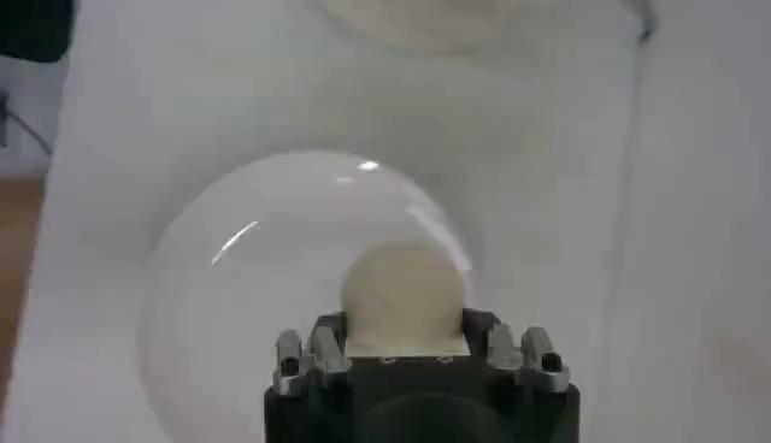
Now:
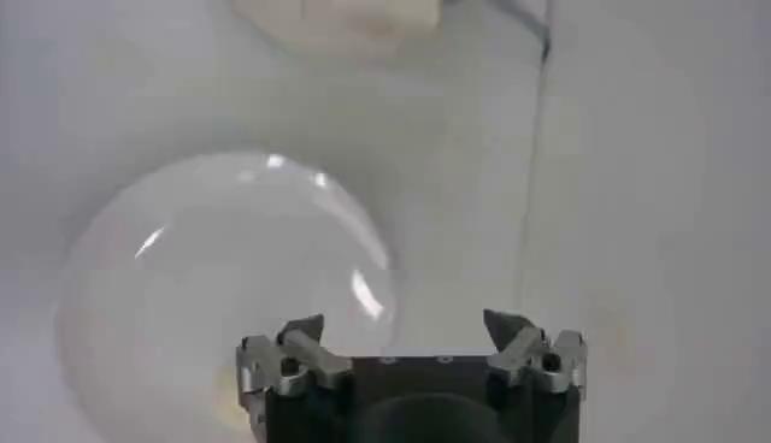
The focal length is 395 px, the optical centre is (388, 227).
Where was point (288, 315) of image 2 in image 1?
[368, 329]
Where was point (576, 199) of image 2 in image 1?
[694, 203]
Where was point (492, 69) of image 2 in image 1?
[588, 57]
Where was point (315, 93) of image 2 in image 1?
[398, 86]
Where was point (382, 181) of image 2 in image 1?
[469, 182]
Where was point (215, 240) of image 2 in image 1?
[293, 245]
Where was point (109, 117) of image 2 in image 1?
[189, 114]
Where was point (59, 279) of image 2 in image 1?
[139, 285]
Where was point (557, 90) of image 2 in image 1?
[663, 79]
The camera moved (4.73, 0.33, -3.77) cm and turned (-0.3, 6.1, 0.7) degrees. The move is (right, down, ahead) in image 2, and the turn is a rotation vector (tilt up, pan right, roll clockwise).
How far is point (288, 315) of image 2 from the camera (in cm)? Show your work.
Match in image 1: (368, 329)
Lens distortion: small
Without the rotation = (368, 329) rotated by (0.3, -6.1, -0.7) degrees = (327, 328)
Shift in x = 327 − 288 = 39 px
Pixels from centre = 327 − 388 = -61 px
Depth = (focal length × move right − pixels from centre × move ahead) ÷ shift = (395 × 4.73 − (-61) × (-3.77)) ÷ 39 = (1868.35 − 229.97) ÷ 39 = 1638.38 ÷ 39 = 42.0 cm
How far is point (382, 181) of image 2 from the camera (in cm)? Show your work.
Match in image 1: (469, 182)
Lens distortion: small
Without the rotation = (469, 182) rotated by (0.3, -6.1, -0.7) degrees = (425, 180)
Shift in x = 425 − 382 = 43 px
Pixels from centre = 425 − 388 = 37 px
Depth = (focal length × move right − pixels from centre × move ahead) ÷ shift = (395 × 4.73 − 37 × (-3.77)) ÷ 43 = (1868.35 − (-139.49)) ÷ 43 = 2007.84 ÷ 43 = 46.7 cm
